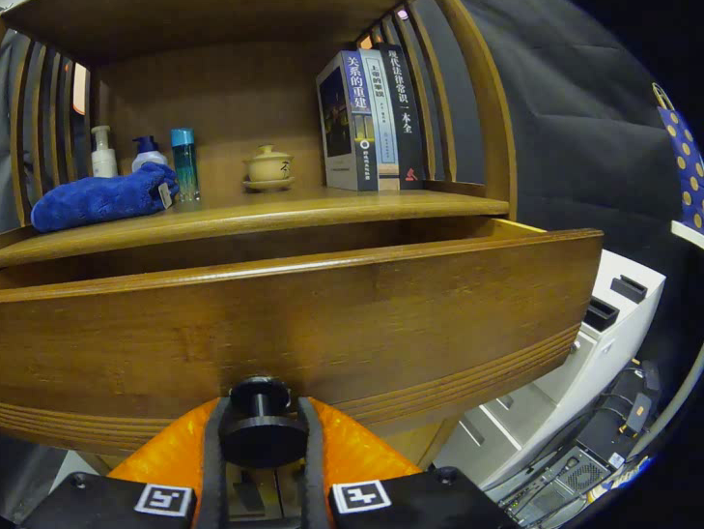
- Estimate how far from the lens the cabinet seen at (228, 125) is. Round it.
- Its depth is about 51 cm.
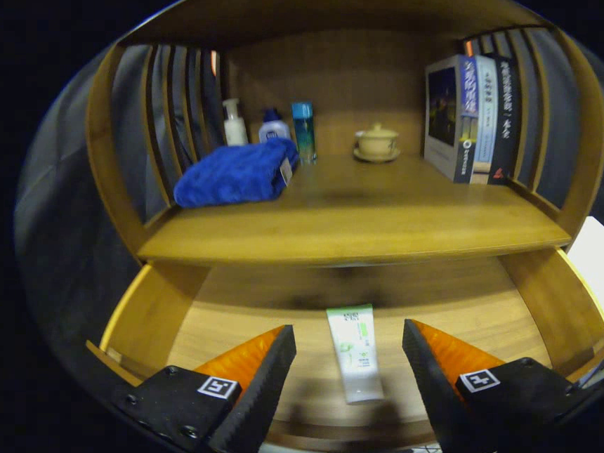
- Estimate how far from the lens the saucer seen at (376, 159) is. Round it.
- Its depth is about 40 cm.
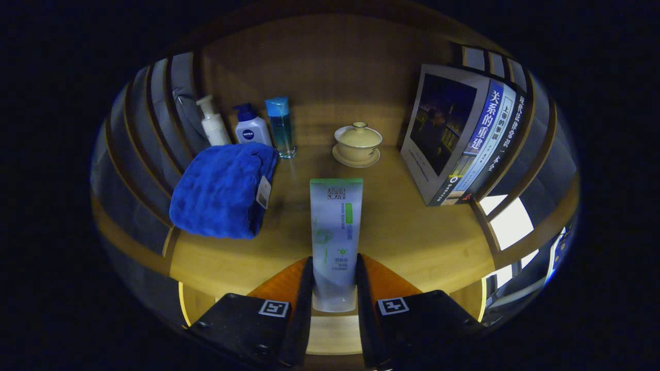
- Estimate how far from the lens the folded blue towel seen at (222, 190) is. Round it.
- Its depth is about 20 cm.
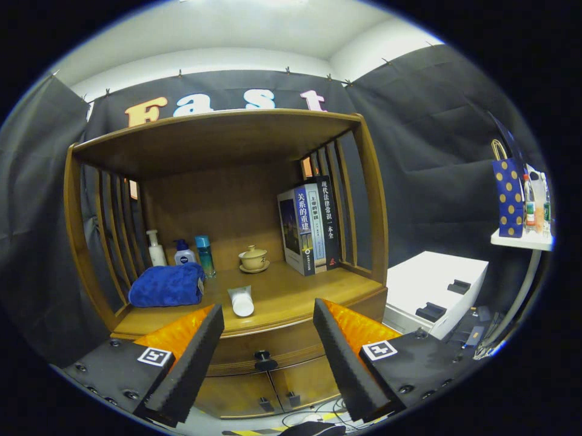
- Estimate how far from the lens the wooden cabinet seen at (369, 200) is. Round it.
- Its depth is about 38 cm.
